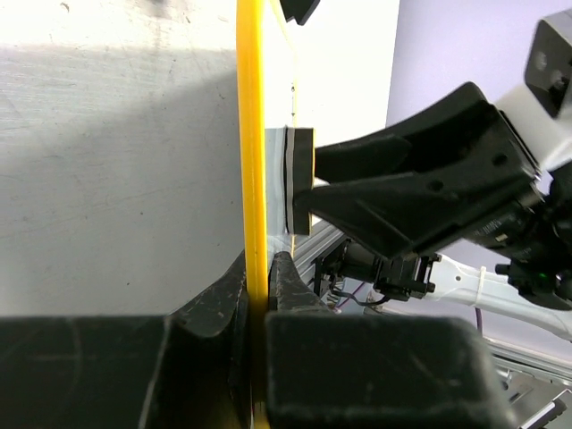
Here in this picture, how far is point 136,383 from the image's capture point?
0.107 feet

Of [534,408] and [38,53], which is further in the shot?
[534,408]

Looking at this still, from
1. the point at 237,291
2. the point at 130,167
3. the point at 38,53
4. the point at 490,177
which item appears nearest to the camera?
the point at 237,291

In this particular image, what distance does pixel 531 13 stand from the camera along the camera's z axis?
0.620m

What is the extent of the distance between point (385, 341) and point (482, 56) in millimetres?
806

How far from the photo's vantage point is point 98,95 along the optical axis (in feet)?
0.596

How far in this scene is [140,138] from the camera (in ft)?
0.689

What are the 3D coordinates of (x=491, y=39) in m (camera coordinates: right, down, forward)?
(0.400, -0.336, 0.654)

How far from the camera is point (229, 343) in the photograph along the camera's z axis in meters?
0.065

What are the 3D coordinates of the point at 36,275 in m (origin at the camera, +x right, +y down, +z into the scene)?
(-0.120, 0.028, 0.171)

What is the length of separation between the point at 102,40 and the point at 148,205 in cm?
9.5

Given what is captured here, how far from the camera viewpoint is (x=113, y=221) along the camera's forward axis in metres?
0.203

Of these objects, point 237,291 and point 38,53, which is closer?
point 237,291

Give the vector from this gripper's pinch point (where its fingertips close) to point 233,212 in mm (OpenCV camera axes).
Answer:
(-35, -22, 160)

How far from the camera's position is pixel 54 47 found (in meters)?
0.159

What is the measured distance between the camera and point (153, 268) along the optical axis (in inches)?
9.36

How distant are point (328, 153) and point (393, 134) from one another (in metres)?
0.043

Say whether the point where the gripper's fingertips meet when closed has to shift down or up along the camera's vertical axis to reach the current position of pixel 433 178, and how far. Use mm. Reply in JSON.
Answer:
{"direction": "up", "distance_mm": 39}

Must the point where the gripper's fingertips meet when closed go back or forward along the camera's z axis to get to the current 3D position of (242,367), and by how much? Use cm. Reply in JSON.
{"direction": "back", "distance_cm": 6.6}

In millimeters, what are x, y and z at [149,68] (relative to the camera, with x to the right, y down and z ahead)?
(-77, -89, 206)

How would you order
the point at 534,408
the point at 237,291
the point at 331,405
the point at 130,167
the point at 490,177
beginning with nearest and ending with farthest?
the point at 331,405
the point at 237,291
the point at 490,177
the point at 130,167
the point at 534,408

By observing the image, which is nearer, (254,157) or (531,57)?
(254,157)

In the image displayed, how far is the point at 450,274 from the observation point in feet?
1.638

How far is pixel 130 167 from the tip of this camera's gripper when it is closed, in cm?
11.1

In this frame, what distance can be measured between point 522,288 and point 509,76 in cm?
54.6

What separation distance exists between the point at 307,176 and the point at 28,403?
0.184 meters

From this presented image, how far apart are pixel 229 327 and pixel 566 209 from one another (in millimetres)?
248
